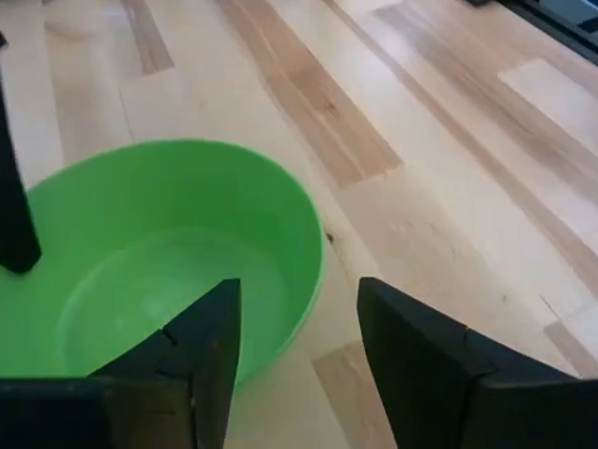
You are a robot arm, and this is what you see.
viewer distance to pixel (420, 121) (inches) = 9.4
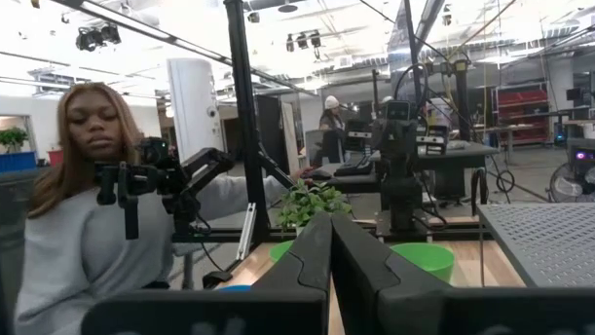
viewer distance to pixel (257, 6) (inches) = 152.9
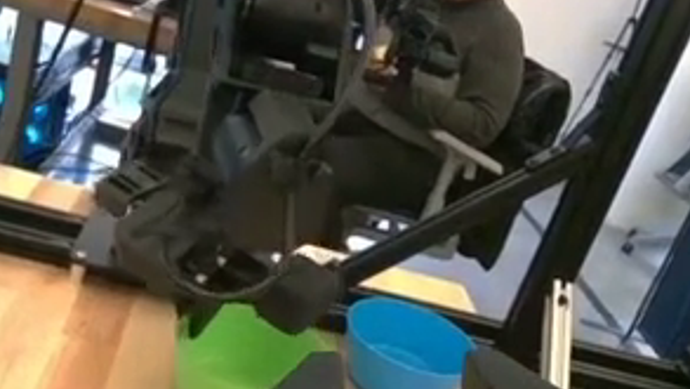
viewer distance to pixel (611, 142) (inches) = 25.7
